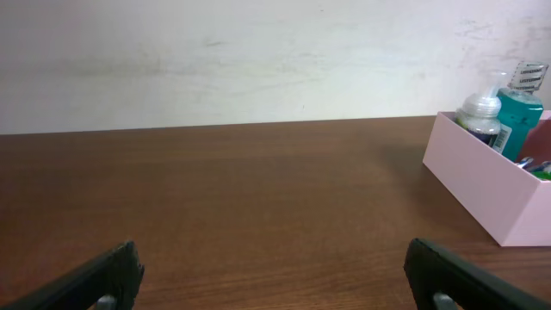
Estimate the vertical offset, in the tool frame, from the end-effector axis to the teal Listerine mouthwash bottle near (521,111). Down: 34 millimeters.
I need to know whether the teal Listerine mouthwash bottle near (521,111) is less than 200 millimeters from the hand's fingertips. No.
